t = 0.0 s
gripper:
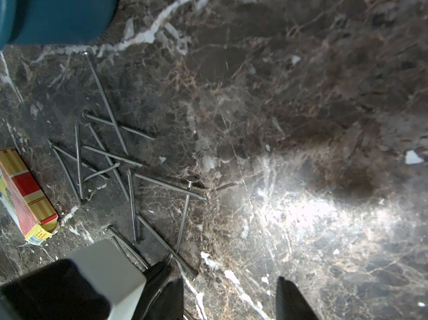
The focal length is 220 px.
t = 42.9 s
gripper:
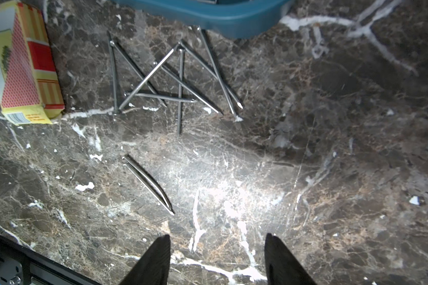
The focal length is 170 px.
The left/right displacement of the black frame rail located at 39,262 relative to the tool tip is 278 millimetres left.
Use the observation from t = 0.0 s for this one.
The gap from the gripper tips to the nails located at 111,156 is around 146 millimetres.
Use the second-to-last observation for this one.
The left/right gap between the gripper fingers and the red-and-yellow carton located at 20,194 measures 237 millimetres left.
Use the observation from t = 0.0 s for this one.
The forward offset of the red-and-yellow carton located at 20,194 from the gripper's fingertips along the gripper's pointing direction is 148 millimetres.
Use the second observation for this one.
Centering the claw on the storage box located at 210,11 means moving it 3 millimetres left and 104 millimetres up.
